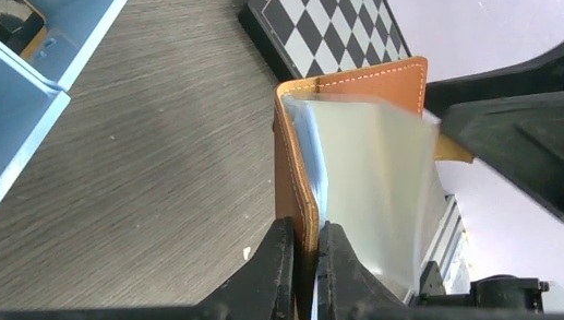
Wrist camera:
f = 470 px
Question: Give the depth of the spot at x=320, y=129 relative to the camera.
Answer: 17.5 centimeters

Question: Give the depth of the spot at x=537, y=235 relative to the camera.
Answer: 79.0 centimeters

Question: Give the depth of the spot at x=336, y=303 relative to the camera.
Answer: 7.9 centimeters

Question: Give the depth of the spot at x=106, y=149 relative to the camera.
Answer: 27.3 centimeters

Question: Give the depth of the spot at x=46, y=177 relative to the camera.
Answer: 24.2 centimeters

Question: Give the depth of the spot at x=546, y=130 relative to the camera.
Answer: 21.3 centimeters

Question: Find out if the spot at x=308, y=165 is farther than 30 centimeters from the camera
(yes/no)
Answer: No

